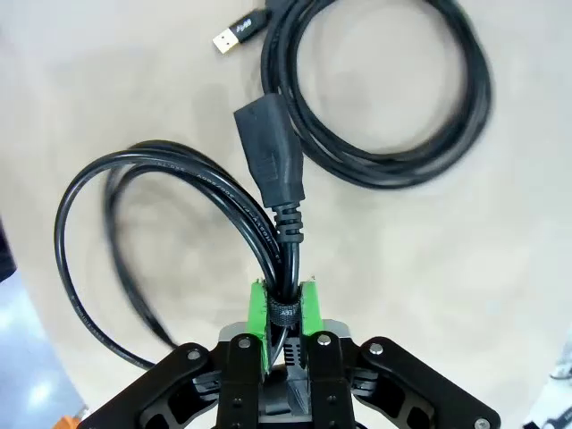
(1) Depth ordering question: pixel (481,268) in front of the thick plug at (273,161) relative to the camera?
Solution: no
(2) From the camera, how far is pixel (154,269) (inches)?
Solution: 9 inches
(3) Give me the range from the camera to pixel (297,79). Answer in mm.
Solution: 178 millimetres
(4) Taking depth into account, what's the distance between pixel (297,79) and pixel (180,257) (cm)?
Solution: 14 centimetres
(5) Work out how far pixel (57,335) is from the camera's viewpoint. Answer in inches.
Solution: 10 inches
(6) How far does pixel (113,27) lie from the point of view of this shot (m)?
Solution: 0.17 metres
